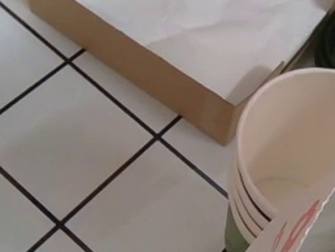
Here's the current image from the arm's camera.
Point (38, 216) is at a depth of 376 mm.
In this image, the depth of point (162, 87) is roughly 406 mm.
Point (186, 52) and point (173, 213) sit about 124 mm from each other.
Point (100, 209) lies at a distance from point (198, 177) of about 76 mm.
